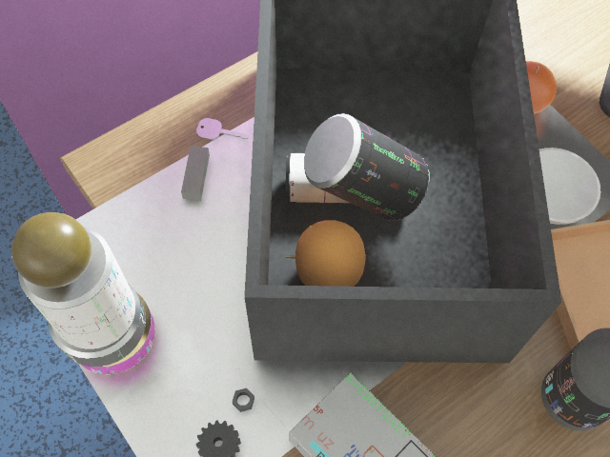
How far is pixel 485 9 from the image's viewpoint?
0.835m

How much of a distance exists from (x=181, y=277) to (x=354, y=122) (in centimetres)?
25.6

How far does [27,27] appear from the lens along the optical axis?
101.6 centimetres

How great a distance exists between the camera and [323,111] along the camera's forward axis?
0.903m

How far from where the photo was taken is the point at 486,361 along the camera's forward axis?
764 mm

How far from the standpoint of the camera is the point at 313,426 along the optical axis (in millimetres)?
701

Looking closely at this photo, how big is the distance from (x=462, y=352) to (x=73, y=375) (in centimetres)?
112.9

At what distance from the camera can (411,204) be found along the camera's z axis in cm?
74.3

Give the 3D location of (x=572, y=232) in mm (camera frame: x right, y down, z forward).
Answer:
(292, 5, 820)

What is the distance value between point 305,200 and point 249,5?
55.8 cm

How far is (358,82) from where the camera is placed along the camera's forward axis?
0.924m

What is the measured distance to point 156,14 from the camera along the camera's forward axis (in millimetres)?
1143

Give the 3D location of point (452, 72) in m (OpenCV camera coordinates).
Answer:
(0.182, -0.193, 0.933)

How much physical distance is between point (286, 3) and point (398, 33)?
0.136 m

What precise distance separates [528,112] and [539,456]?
330mm

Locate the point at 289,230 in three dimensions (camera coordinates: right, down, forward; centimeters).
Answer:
(-1.7, 0.3, 83.1)

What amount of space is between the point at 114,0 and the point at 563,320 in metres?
0.736

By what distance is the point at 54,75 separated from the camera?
111.2 cm
